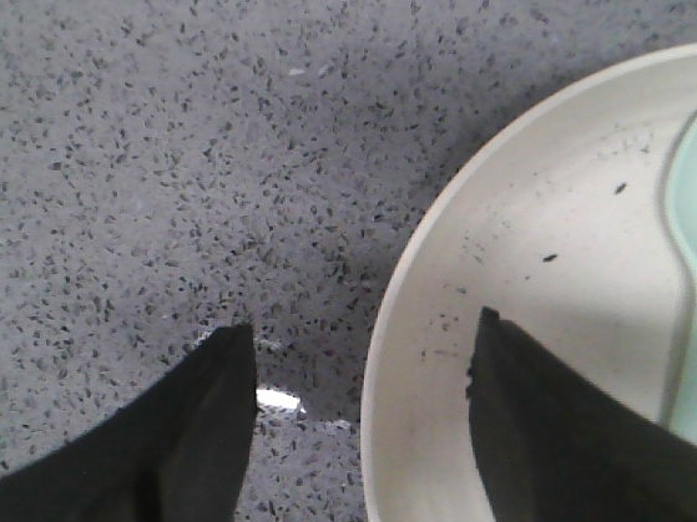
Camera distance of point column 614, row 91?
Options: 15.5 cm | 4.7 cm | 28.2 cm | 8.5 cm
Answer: 15.5 cm
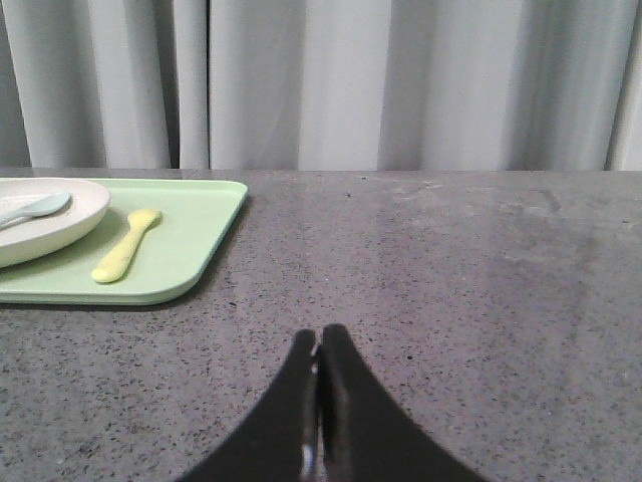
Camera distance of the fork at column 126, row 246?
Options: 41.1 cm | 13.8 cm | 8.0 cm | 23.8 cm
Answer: 41.1 cm
